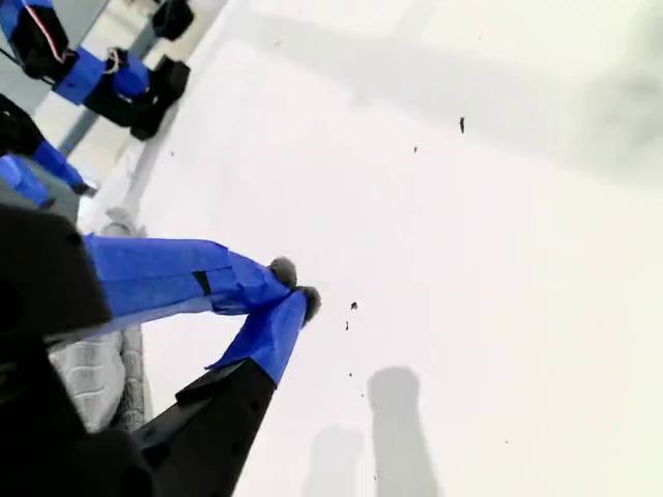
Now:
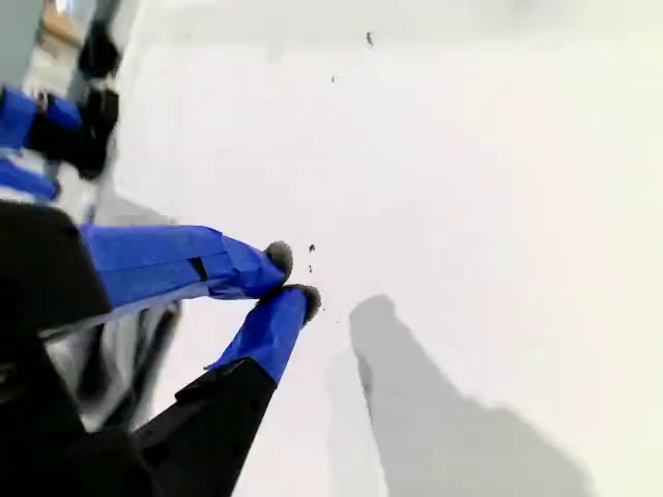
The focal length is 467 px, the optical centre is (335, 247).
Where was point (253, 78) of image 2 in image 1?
[332, 107]
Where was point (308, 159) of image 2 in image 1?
[364, 215]
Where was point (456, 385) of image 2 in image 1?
out of view
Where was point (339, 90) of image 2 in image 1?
[415, 161]
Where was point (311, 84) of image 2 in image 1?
[389, 141]
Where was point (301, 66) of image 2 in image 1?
[385, 119]
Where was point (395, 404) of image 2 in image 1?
out of view
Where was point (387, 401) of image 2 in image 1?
out of view
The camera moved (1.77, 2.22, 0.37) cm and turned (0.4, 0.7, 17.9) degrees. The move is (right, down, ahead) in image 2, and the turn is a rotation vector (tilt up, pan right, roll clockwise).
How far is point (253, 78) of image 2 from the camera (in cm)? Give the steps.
Match in image 1: (332, 107)
Lens distortion: small
Corrected for the turn = (332, 107) rotated by (-0.4, -0.7, -17.9) degrees = (284, 119)
Parallax in y = 119 - 78 = 41 px
Pixels from centre = 119 - 247 = -128 px
Depth = (focal length * move down - pixels from centre * move ahead) / parallax = (467 * 2.22 - (-128) * 0.37) / 41 = (1036.74 - (-47.36)) / 41 = 1084.1 / 41 = 26.4 cm
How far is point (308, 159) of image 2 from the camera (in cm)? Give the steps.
Match in image 1: (364, 215)
Lens distortion: small
Corrected for the turn = (364, 215) rotated by (-0.4, -0.7, -17.9) degrees = (348, 212)
Parallax in y = 212 - 159 = 53 px
Pixels from centre = 212 - 247 = -35 px
Depth = (focal length * move down - pixels from centre * move ahead) / parallax = (467 * 2.22 - (-35) * 0.37) / 53 = (1036.74 - (-12.95)) / 53 = 1049.69 / 53 = 19.8 cm
